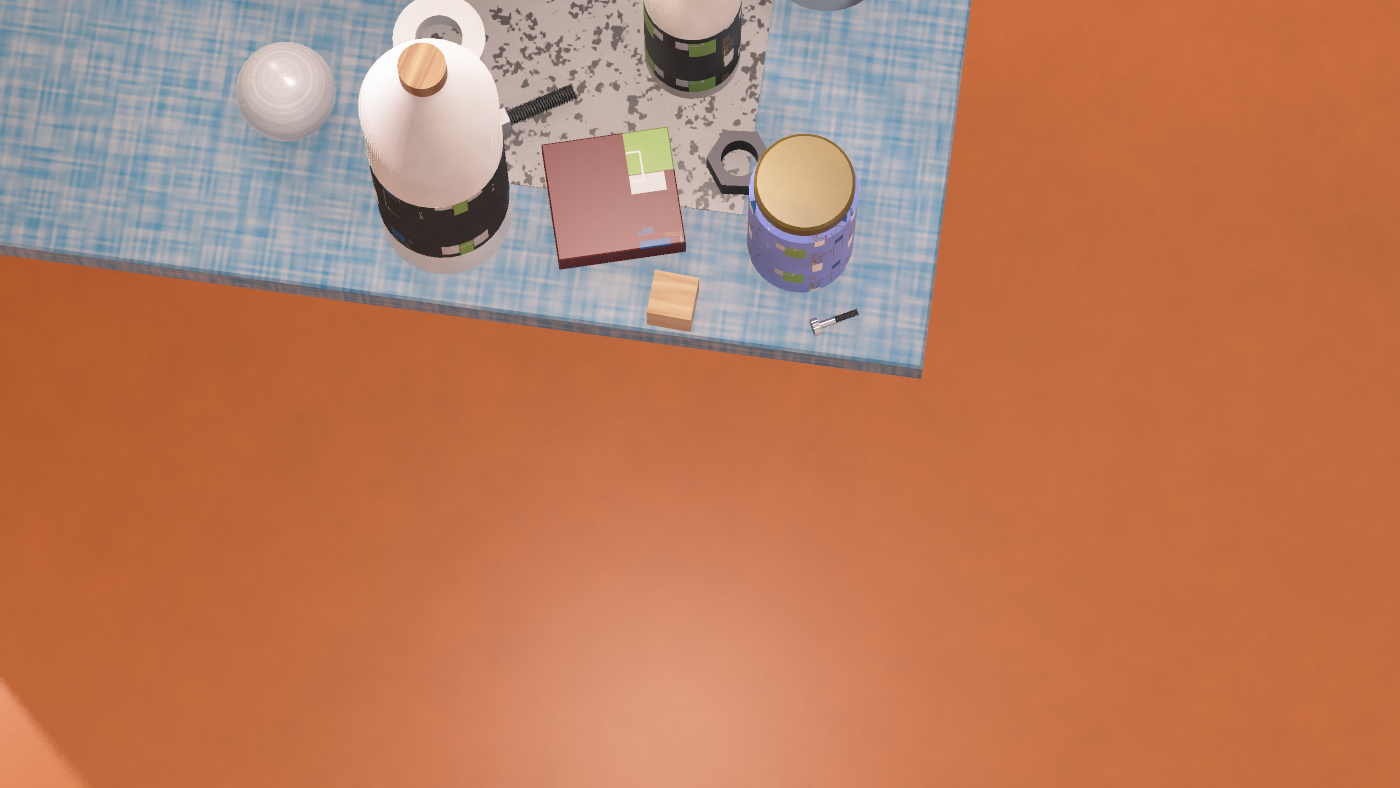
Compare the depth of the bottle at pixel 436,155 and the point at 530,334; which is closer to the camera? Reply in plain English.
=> That would be the bottle at pixel 436,155.
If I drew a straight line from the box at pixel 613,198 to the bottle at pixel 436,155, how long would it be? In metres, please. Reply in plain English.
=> Roughly 0.25 m in a straight line.
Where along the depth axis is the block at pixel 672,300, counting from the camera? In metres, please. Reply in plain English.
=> I'd say 3.24 m.
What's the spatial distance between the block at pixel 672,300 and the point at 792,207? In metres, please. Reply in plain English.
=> It's about 0.14 m.
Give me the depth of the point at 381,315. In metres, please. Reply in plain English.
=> Approximately 4.20 m.
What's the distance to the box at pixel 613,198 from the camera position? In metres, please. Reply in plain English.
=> 3.26 m, roughly.
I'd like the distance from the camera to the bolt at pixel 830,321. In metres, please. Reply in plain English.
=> It's roughly 3.26 m from the lens.
